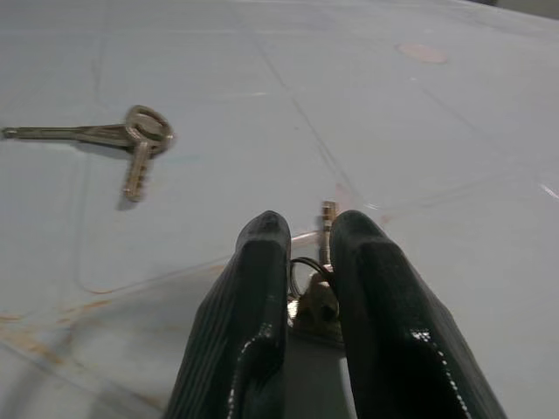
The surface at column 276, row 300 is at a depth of 6.5 cm.
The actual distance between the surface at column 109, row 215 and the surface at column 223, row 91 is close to 11.7 cm.
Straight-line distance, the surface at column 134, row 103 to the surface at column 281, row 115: 8.0 cm.
